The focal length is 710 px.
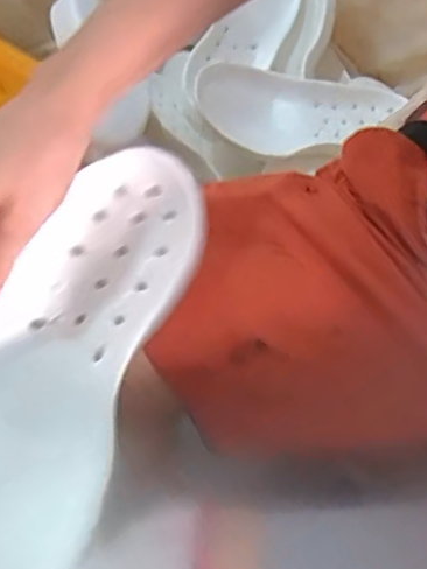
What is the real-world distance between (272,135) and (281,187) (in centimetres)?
32.4

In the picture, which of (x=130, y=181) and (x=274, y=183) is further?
(x=274, y=183)

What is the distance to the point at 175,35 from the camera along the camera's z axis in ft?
1.343

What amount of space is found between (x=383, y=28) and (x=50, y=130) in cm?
72.0

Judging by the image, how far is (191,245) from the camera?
1.451 feet

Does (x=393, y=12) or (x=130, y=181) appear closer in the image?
(x=130, y=181)

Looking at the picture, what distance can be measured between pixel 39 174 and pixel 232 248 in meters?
0.191

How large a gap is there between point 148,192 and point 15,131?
0.328ft

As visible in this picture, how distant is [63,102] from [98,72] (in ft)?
0.084

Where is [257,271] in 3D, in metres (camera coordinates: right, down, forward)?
(0.033, -0.011, 0.534)

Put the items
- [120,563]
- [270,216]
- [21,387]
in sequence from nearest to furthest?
[120,563]
[21,387]
[270,216]

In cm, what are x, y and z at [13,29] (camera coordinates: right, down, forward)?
(-31.4, -40.1, 110.7)

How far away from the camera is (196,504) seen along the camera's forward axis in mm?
381

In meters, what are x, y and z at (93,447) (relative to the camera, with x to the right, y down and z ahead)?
(-0.068, 0.092, 0.422)

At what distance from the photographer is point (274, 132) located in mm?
863

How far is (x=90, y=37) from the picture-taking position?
0.390 m

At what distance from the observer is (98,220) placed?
45.3cm

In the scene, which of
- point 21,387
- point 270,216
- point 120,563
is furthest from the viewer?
point 270,216

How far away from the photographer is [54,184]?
38.2 cm

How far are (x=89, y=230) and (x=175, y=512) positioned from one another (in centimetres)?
17.8

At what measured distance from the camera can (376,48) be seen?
38.59 inches

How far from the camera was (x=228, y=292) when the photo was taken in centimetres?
53.1
